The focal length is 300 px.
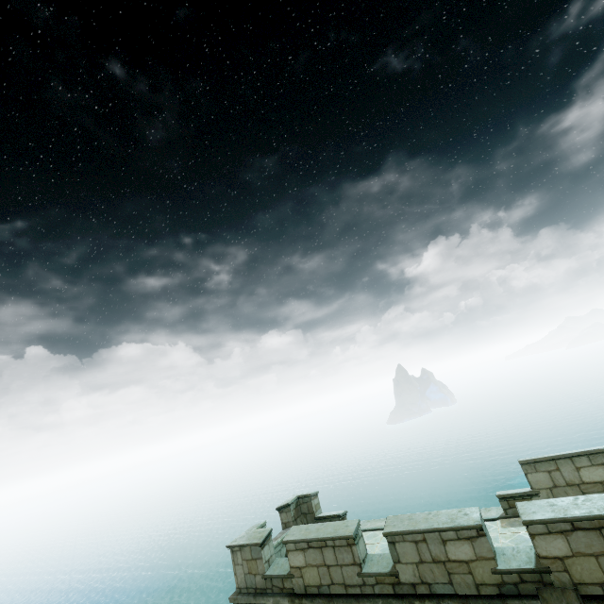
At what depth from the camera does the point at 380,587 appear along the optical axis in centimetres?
716

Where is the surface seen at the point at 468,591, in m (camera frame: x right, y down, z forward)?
(3.51, 6.09, 6.36)

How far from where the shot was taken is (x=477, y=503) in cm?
6800

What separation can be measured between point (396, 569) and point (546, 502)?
365cm

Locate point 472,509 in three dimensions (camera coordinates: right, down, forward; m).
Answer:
(3.92, 4.76, 6.94)

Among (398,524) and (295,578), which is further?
(295,578)

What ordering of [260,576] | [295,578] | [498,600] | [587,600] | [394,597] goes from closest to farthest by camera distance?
[587,600]
[498,600]
[394,597]
[295,578]
[260,576]

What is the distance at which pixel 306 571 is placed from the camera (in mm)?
8070

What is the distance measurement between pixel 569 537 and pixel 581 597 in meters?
0.93

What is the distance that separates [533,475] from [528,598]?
3.81 meters

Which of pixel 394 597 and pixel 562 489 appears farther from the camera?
pixel 562 489

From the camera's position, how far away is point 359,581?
741 centimetres

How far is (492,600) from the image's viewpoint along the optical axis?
6051 millimetres

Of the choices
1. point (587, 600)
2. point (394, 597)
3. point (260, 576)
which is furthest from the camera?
point (260, 576)

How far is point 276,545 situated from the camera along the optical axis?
10.2 meters

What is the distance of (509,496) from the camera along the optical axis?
29.2 ft

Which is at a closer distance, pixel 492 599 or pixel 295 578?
pixel 492 599

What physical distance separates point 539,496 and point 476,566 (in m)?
3.81

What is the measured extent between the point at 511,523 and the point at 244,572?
783 cm

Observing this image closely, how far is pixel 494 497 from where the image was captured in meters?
67.8

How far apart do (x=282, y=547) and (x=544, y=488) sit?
27.5 feet

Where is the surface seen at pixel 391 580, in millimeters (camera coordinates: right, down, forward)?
(2089, 6533, 7074)

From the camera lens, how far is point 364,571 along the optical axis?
7.39 meters
